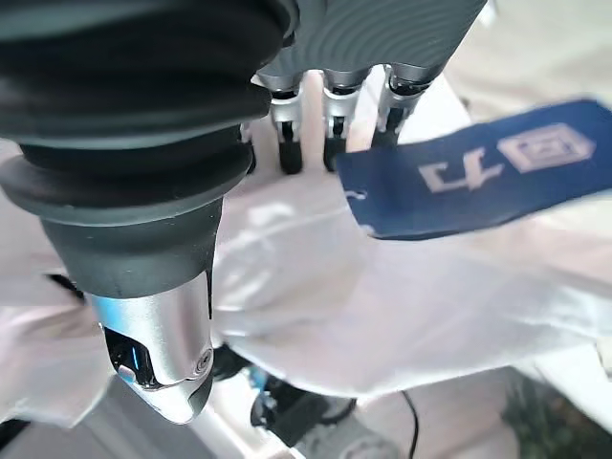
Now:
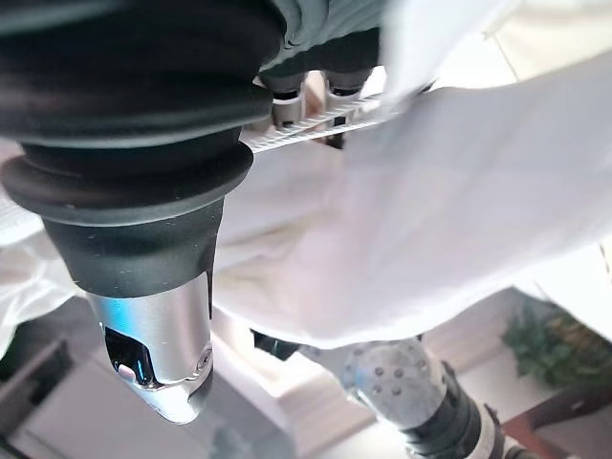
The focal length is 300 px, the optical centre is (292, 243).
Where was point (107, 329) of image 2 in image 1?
on the gripper
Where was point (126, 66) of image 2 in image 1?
on the gripper
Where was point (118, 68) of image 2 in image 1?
on the gripper
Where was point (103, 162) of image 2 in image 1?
on the gripper
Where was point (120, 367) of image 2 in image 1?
on the gripper
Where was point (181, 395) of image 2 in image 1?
on the gripper
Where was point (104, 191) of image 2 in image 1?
on the gripper
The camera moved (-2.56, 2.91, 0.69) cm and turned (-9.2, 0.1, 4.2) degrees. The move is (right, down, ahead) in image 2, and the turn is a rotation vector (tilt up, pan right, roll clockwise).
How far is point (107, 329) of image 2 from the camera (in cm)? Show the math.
In image 1: it moves with the camera, so can't triangulate
Estimated depth ≈ 8.0 cm
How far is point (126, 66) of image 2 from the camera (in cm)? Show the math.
In image 1: it moves with the camera, so can't triangulate
Estimated depth ≈ 4.1 cm
